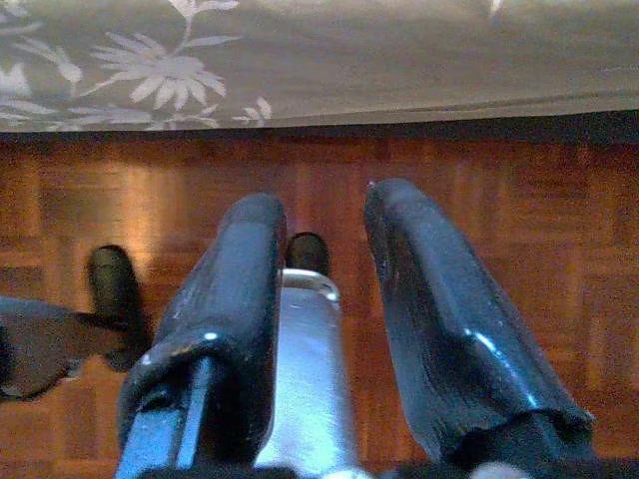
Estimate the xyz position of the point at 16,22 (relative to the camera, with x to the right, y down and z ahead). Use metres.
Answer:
(-0.210, -0.150, 0.282)

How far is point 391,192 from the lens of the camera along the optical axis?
8.6 centimetres

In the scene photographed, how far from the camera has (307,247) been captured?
632mm

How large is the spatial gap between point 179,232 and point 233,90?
13.61 inches

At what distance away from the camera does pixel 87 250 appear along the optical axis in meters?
0.670

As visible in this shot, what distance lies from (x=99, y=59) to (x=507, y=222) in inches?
24.24

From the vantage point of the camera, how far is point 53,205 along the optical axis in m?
0.664

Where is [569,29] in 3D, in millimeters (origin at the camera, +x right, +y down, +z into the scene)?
(190, -153, 293)

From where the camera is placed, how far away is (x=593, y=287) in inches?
26.85

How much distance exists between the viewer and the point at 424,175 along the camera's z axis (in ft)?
2.132

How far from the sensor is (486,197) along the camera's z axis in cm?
65.3

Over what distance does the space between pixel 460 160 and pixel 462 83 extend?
30.8 centimetres

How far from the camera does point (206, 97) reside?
0.396 metres

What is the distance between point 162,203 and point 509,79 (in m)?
0.532

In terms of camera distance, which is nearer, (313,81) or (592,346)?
(313,81)

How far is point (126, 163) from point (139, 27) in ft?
1.327

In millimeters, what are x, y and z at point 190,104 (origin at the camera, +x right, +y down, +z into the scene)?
(-128, -134, 408)

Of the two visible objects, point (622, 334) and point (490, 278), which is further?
point (622, 334)

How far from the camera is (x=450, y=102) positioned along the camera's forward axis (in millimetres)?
395

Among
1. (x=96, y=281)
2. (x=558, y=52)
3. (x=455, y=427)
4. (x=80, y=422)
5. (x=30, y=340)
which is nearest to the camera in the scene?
(x=455, y=427)

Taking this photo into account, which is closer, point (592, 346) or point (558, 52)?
point (558, 52)

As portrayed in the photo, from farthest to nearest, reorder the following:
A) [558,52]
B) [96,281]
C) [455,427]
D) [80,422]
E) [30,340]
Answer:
[80,422] > [96,281] > [30,340] > [558,52] > [455,427]

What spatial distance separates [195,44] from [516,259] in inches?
23.63
